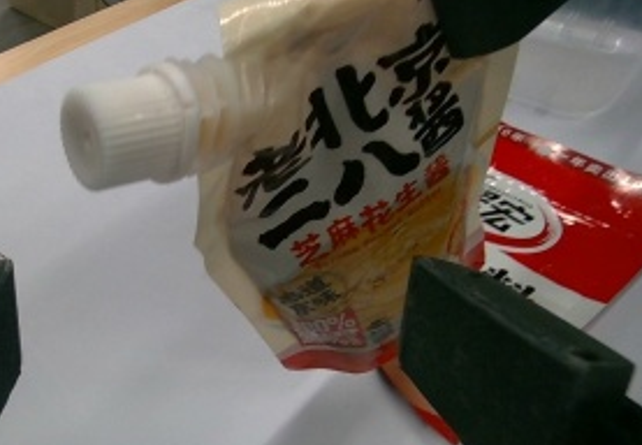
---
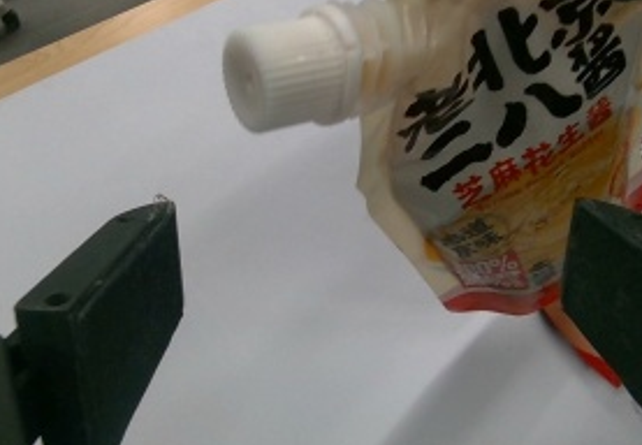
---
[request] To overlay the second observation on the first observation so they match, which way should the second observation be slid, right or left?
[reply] Left.
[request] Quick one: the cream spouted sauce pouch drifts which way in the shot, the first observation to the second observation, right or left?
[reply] Right.
